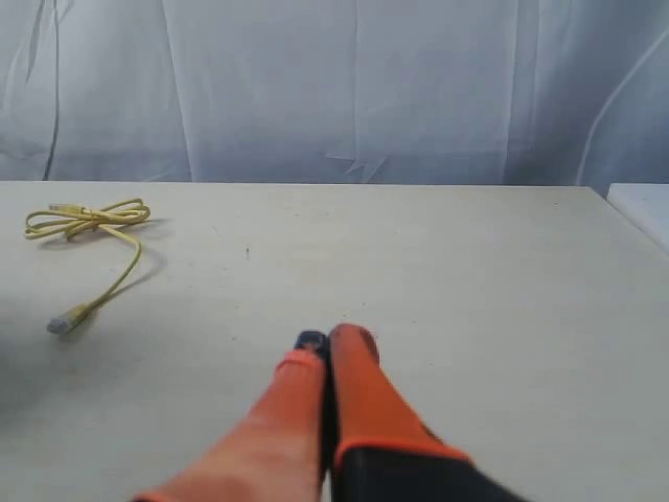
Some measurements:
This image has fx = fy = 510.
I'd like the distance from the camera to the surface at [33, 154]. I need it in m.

roughly 0.775 meters

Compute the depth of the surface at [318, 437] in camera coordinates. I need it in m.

roughly 0.077 meters

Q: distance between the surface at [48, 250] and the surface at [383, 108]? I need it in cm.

roughly 44.9 centimeters

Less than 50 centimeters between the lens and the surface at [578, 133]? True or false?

false

